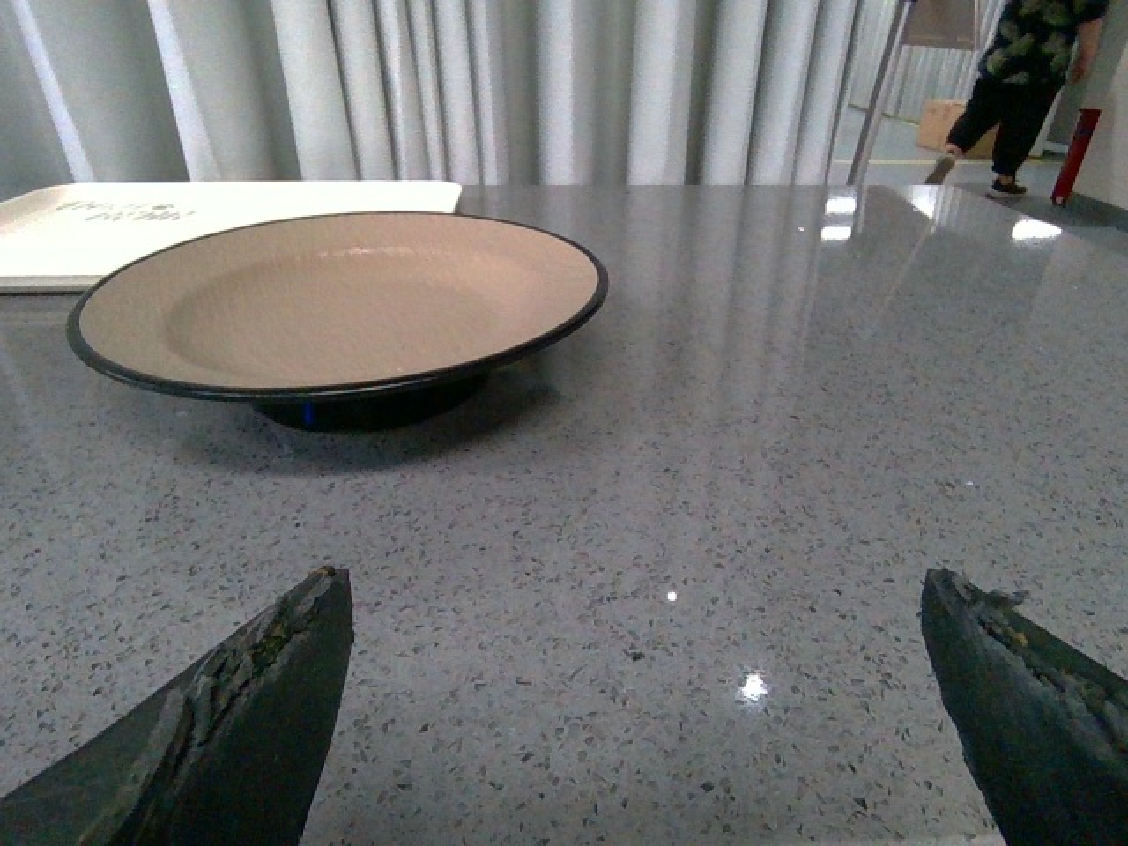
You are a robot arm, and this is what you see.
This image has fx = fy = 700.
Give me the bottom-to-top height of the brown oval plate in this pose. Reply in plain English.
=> The brown oval plate stands 4.9 centimeters high.
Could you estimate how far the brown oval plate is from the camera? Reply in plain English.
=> The brown oval plate lies at roughly 36.4 centimeters from the camera.
